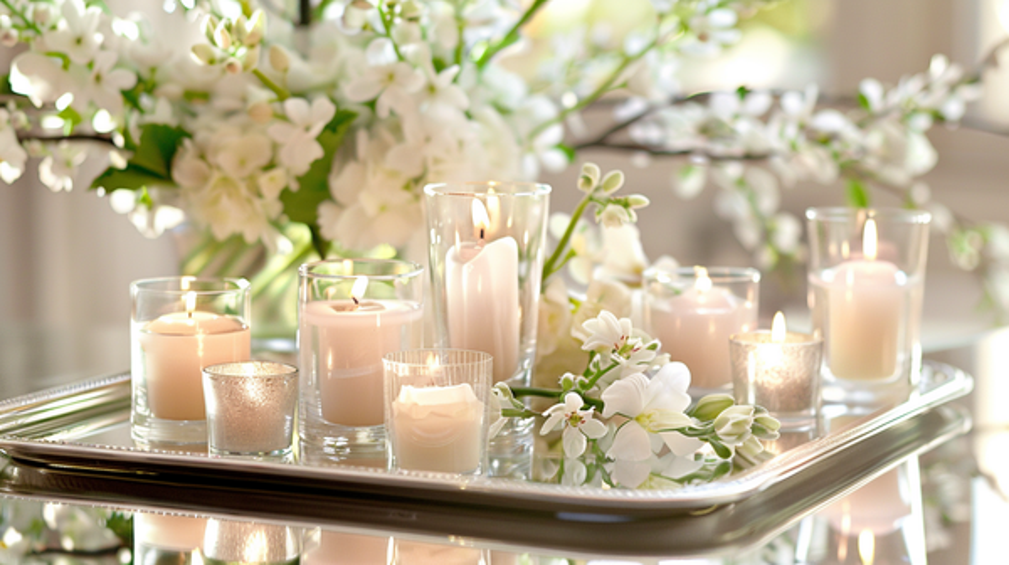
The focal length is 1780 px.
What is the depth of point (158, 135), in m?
1.31
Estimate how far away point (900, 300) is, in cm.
126.6
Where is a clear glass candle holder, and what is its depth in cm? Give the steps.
Pixel: (488, 269)
Edge pixels: (481, 182), (496, 380)
Size in pixels = sqrt((496 - 481)^2 + (380 - 182)^2) = 199 px
True size: about 12.7 cm
Distance = focal length * true size / size in pixels = 1780 * 12.7 / 199 = 113.6 cm
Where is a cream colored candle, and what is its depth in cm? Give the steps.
Pixel: (485, 296)
Edge pixels: (475, 199), (495, 380)
Size in pixels = sqrt((495 - 475)^2 + (380 - 199)^2) = 182 px
True size: about 11.6 cm
Distance = focal length * true size / size in pixels = 1780 * 11.6 / 182 = 113.5 cm
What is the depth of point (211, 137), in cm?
130.8
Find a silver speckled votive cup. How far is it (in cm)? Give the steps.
Pixel: (251, 409)
Edge pixels: (249, 362), (253, 456)
Size in pixels = sqrt((253 - 249)^2 + (456 - 362)^2) = 94 px
True size: about 5.6 cm
Distance = focal length * true size / size in pixels = 1780 * 5.6 / 94 = 106.0 cm
